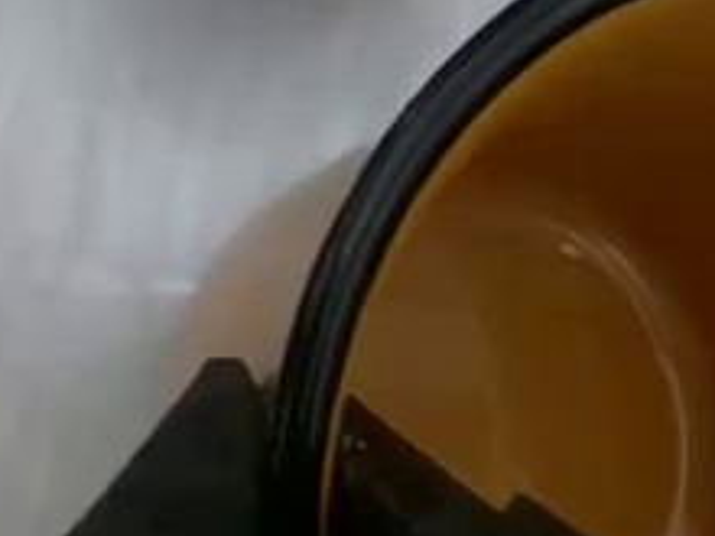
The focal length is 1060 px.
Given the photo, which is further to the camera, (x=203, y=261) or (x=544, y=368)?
(x=203, y=261)

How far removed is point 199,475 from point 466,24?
15.8cm

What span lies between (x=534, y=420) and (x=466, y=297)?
0.020 meters

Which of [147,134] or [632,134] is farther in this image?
[147,134]

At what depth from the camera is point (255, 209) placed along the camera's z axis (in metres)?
0.202

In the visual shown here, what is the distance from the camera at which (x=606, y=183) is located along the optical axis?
153 millimetres

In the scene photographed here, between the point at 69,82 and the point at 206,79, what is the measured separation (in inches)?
1.05

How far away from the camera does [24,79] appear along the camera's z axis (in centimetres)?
19.5

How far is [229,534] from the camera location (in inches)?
2.72

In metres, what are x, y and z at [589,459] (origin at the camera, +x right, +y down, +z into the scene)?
(0.033, 0.028, 0.163)

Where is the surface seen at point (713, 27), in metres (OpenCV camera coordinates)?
(0.036, -0.025, 0.117)

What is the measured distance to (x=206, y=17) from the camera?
0.676 feet

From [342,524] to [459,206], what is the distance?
3.27 inches

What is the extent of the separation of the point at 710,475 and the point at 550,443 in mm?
23

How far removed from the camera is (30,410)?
186 mm

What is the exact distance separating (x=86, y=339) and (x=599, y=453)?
0.294 feet

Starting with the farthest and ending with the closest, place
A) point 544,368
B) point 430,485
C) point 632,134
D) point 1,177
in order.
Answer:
point 1,177 > point 544,368 > point 632,134 > point 430,485

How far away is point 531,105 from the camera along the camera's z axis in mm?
129

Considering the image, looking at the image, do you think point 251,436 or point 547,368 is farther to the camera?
point 547,368

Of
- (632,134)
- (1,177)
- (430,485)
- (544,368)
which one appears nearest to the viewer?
(430,485)

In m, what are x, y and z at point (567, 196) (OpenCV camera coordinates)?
(0.029, -0.010, 0.159)

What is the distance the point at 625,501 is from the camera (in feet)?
0.538

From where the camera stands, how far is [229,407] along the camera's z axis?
93mm
